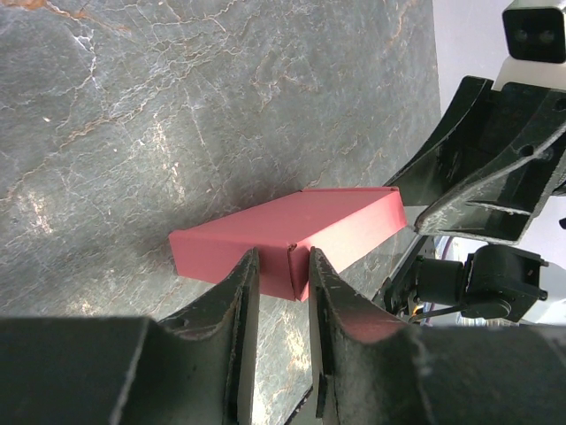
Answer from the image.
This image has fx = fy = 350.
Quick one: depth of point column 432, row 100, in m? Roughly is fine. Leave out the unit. 0.58
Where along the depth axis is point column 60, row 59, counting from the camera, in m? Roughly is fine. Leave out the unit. 0.14
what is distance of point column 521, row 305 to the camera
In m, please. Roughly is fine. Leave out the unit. 0.39
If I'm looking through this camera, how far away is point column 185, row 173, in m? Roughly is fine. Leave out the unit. 0.19
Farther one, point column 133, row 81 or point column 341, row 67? point column 341, row 67
